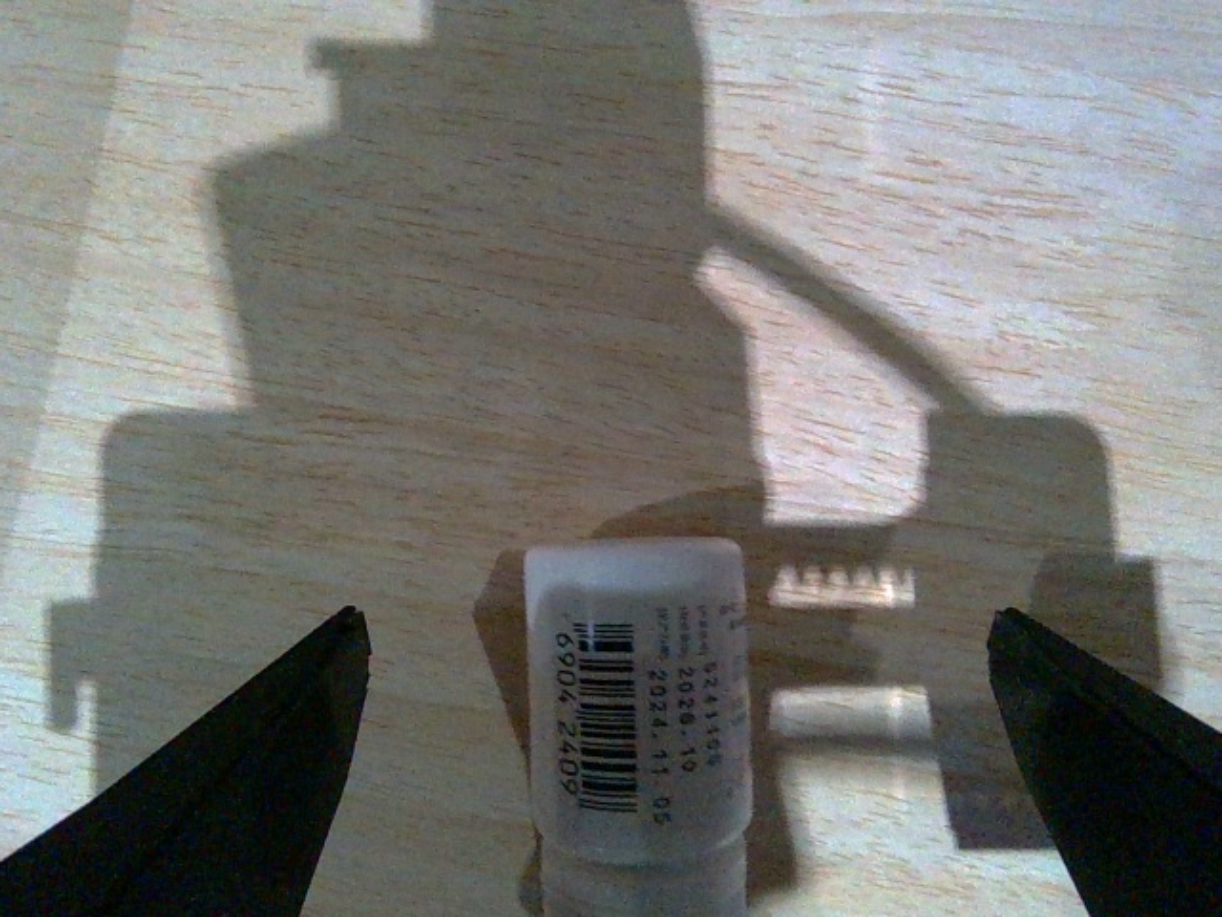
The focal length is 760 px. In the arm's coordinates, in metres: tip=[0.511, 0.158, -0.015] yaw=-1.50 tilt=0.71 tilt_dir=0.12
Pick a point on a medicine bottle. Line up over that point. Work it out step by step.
Medicine bottle: at (634, 717)
Going straight down, the gripper lands at: (671, 638)
Offset right in the image ≈ -0.006 m
Offset up in the image ≈ -0.009 m
Image right, in the arm's axes = (cos(yaw), sin(yaw)) = (cos(-1.50), sin(-1.50)) = (0.071, -0.997)
Image up, in the arm's axes = (-sin(yaw), cos(yaw)) = (0.997, 0.071)
Move = offset right × image right + offset up × image up = -0.006 × (0.071, -0.997) + (-0.009) × (0.997, 0.071) = (-0.009, 0.005) m
Goal = tip + move = (0.511, 0.158) + (-0.009, 0.005) = (0.502, 0.163) m
Length of the move = √((-0.009)² + 0.005²) = 0.010 m
Already lined up (within 0.02 m)? 0.010 < 0.02, so yes
